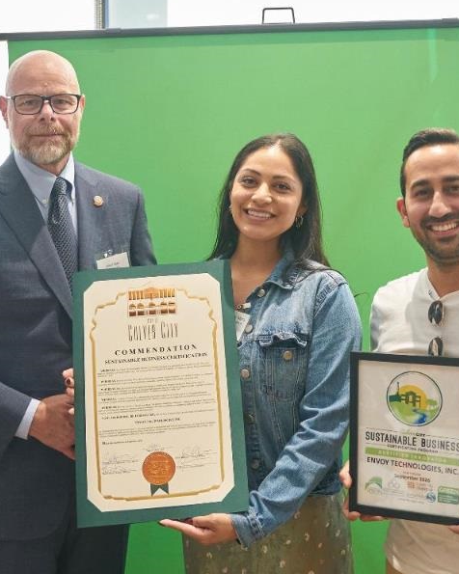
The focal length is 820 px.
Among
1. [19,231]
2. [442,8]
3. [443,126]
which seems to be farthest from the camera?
[442,8]

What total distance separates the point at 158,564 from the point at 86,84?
1.57m

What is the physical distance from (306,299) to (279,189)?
0.28 m

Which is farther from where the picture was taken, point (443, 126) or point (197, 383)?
point (443, 126)

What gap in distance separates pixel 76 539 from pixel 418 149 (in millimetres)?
1289

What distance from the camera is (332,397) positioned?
183 cm

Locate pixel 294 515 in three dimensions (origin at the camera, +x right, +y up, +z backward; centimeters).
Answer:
(15, -52, -184)

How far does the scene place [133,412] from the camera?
182cm

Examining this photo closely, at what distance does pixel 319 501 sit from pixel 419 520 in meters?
0.27

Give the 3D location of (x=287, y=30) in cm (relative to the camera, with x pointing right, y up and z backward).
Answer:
(18, 79, -251)

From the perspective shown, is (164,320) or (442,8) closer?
(164,320)

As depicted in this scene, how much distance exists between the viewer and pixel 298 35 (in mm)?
2525

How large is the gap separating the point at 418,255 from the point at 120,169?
3.23 feet

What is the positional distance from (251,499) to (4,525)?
0.65 meters

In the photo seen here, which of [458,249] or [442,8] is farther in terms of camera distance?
[442,8]

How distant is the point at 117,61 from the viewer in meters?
2.62

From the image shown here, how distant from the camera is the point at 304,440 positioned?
70.3 inches

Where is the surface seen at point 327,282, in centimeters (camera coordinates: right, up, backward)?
(23, 1, -190)

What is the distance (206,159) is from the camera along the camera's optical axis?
259 centimetres

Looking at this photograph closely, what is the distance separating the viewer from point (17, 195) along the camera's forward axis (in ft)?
6.76

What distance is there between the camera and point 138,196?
2266mm

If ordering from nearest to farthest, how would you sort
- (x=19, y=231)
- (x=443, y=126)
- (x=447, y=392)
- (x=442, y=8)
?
(x=447, y=392) → (x=19, y=231) → (x=443, y=126) → (x=442, y=8)

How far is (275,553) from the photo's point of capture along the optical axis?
1821 millimetres
